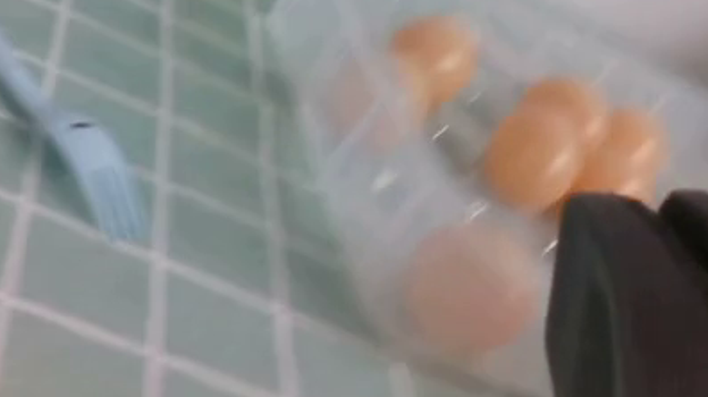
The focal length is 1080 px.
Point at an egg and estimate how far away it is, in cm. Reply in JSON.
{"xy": [533, 156], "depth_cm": 49.6}
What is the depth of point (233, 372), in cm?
32.6
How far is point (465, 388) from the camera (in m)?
0.391
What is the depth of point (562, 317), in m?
0.113
